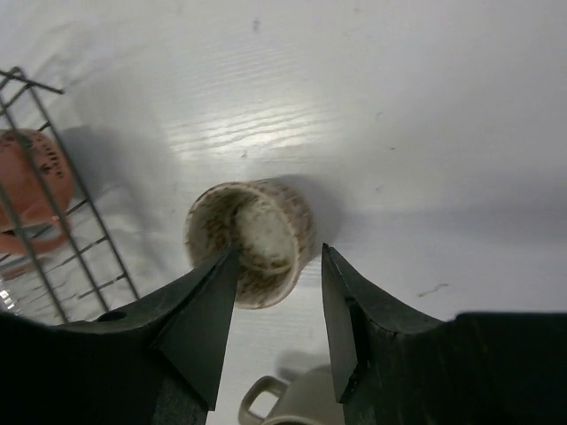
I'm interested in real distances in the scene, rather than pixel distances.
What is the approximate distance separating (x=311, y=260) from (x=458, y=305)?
0.088 m

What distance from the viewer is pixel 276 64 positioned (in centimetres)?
20.2

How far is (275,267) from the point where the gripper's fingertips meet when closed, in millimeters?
77

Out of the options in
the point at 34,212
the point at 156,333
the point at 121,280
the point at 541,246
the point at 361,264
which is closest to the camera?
the point at 156,333

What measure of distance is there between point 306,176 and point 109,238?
15.7cm

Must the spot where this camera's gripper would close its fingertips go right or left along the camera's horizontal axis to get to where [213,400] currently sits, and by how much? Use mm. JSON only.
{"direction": "left", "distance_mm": 19}

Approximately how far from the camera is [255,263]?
0.751ft

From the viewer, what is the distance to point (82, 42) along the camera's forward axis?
0.249 metres

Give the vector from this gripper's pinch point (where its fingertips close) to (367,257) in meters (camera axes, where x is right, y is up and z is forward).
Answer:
(0.051, -0.009, 0.059)

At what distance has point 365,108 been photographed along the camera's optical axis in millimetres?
190

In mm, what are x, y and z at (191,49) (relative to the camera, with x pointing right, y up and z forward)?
(-63, 102, 219)

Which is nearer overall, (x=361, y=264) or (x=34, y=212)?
(x=361, y=264)

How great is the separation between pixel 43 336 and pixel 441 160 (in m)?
0.183

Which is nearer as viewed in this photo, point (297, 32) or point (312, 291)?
point (297, 32)

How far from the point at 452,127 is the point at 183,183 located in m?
0.173

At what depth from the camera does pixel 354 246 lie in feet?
0.687

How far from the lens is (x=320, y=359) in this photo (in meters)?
0.235

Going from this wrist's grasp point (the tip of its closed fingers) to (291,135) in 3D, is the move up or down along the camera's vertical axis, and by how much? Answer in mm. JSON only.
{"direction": "up", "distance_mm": 63}

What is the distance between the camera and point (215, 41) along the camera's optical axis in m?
0.213

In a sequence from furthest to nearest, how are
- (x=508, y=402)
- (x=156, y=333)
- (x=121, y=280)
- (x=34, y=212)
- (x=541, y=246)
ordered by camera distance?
(x=121, y=280)
(x=34, y=212)
(x=541, y=246)
(x=156, y=333)
(x=508, y=402)

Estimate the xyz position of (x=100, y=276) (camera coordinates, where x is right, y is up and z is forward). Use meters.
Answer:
(-0.163, -0.056, 0.296)

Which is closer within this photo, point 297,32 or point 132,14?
point 297,32

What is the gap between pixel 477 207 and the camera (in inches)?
7.13

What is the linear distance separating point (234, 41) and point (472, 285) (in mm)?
197

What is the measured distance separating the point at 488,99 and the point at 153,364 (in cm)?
18.1

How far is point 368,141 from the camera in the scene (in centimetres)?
19.3

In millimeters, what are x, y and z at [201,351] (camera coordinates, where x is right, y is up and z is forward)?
(-24, -38, 93)
